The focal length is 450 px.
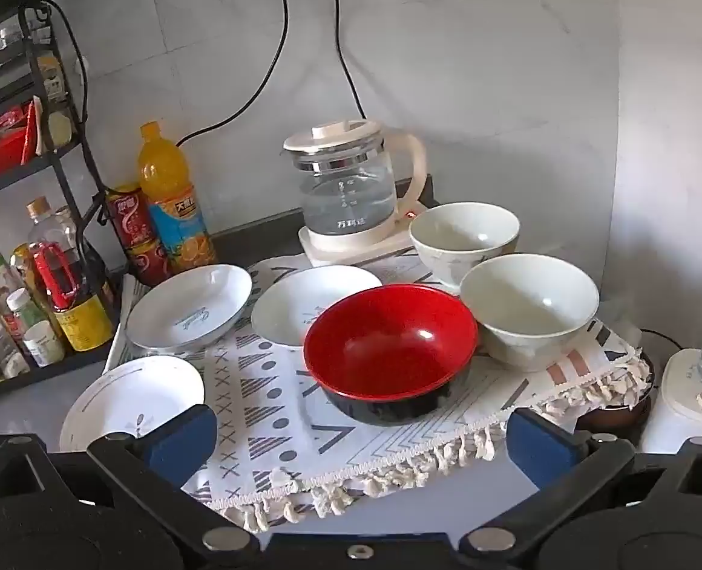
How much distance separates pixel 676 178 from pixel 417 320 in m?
0.826

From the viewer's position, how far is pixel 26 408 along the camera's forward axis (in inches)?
22.02

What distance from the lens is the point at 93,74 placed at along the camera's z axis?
0.611 meters

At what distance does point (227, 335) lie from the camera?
0.623 metres

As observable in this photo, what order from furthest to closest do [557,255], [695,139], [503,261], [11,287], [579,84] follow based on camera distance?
[557,255] → [579,84] → [695,139] → [11,287] → [503,261]

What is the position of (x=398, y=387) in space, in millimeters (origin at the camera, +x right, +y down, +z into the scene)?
(49, 106, 459)

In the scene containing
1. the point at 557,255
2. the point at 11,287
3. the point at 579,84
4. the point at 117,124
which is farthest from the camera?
the point at 557,255

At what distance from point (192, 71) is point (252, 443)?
594mm

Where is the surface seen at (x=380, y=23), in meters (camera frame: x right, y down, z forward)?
(0.050, -0.471, 0.716)

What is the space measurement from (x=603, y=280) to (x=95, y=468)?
55.50 inches

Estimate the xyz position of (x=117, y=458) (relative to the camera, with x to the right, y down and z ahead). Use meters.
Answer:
(-0.045, 0.033, 0.074)

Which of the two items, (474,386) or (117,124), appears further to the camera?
(117,124)

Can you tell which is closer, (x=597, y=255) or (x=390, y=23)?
(x=390, y=23)

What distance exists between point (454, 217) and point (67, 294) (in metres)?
0.599

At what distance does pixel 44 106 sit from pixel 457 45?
28.53 inches

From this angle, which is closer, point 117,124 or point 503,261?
point 503,261

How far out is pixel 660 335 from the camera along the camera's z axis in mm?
1018

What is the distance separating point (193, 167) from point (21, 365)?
0.464 m

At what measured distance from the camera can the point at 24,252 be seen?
0.576 metres

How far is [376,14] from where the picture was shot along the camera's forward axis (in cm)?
70.5

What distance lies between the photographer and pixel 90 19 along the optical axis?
56.1 centimetres

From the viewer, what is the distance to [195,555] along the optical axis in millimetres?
51

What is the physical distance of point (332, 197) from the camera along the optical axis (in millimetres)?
667
